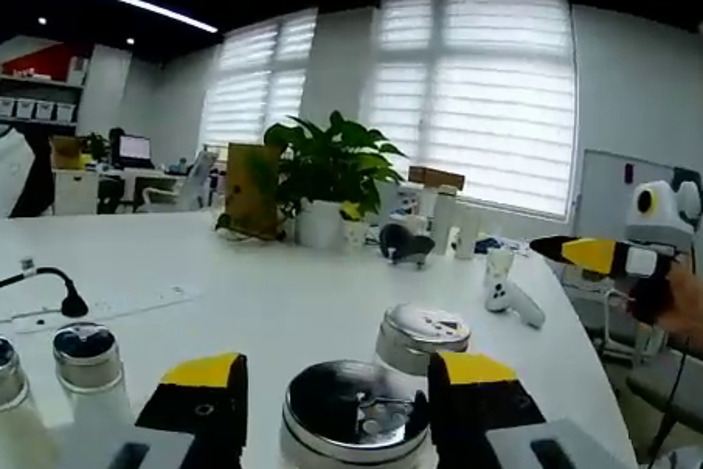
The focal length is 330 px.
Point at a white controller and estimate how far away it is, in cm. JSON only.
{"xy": [505, 294], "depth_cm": 52.6}
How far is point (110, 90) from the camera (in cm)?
370.8
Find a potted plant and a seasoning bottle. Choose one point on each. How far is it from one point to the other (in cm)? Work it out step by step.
Potted plant: at (332, 165), depth ≈ 81.5 cm
Seasoning bottle: at (353, 437), depth ≈ 8.2 cm
Difference in the image plane ≈ 18.7 cm
Depth difference = 81.5 − 8.2 = 73.3 cm
Distance = √(difference in the image plane² + depth difference²) = √(18.7² + 73.3²) = 75.6 cm
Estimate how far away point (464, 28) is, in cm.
214.6
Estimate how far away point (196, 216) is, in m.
1.031
